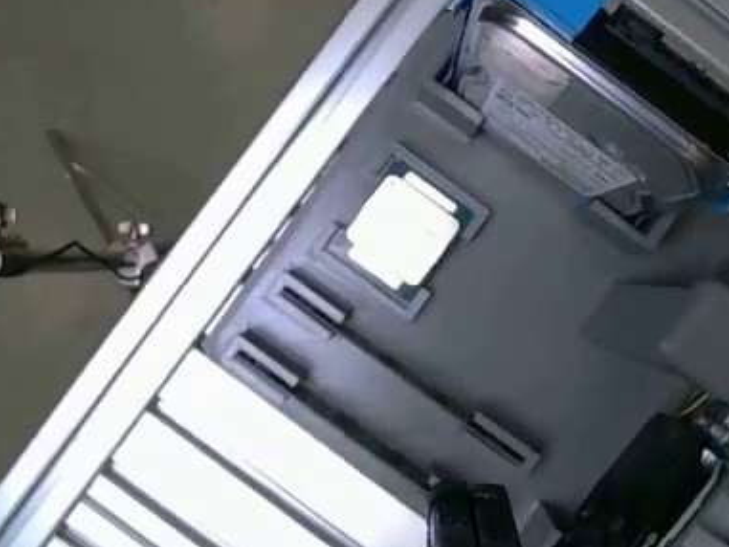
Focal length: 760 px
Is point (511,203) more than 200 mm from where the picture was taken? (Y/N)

Y.

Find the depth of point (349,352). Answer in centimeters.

36.1

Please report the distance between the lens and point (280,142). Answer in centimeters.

37.2

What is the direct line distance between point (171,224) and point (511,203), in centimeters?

93.9

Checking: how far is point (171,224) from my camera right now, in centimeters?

121.8

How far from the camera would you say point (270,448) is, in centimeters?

37.1

